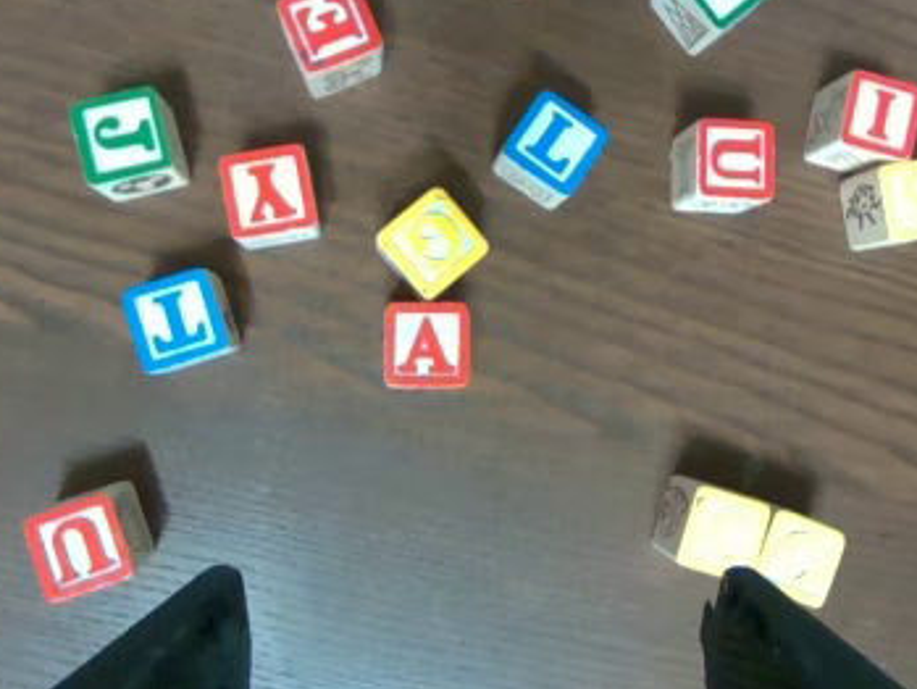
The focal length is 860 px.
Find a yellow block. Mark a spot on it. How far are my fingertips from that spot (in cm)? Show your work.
Where the fingertips would meet: at (462, 615), depth ≈ 9.5 cm
Yellow block: at (432, 245), depth ≈ 30.7 cm
Forward = object depth − fingertip depth = 30.7 − 9.5 = 21.2 cm
Right of the fingertips ≈ -1.3 cm
Down from the fingertips ≈ -5.8 cm
Total distance = √(forward² + right² + down²) = √(21.2² + (-1.3)² + (-5.8)²) = 22.0 cm
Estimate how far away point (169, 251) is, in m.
0.325
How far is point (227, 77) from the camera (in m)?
0.330
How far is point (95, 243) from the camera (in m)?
0.321
